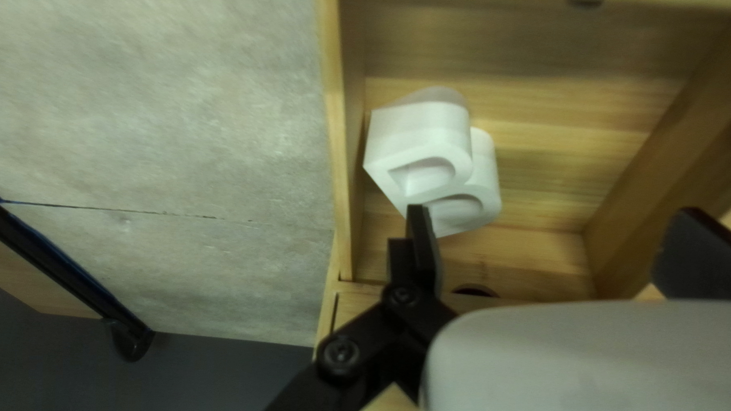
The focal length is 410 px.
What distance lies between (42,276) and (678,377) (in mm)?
585

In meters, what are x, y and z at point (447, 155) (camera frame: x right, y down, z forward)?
(0.035, -0.021, 0.179)

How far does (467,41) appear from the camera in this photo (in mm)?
179

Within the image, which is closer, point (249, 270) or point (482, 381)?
point (482, 381)

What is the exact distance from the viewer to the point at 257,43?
20.3 centimetres

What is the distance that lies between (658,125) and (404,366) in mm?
177

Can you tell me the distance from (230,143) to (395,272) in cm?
17.9

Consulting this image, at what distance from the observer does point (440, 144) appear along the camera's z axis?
0.176 metres

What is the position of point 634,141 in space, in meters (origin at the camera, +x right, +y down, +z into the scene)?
(0.135, -0.032, 0.210)

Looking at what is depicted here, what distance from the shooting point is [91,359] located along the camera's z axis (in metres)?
0.600

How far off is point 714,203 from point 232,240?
322 mm

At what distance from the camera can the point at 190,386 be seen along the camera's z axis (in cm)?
58.0

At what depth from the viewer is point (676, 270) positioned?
0.140 metres

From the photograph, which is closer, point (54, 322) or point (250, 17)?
point (250, 17)

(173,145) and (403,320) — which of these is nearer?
(403,320)

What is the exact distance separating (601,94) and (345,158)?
12.6 cm

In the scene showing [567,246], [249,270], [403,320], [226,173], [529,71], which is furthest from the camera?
[249,270]

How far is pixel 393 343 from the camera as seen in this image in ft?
0.330

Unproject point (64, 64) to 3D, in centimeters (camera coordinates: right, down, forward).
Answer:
(-16.3, -7.6, 22.7)

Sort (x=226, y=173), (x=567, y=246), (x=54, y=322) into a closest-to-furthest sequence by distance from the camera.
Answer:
(x=567, y=246)
(x=226, y=173)
(x=54, y=322)

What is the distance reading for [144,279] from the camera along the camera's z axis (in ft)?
1.488

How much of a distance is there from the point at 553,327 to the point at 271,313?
453mm

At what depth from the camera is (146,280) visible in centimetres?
45.3
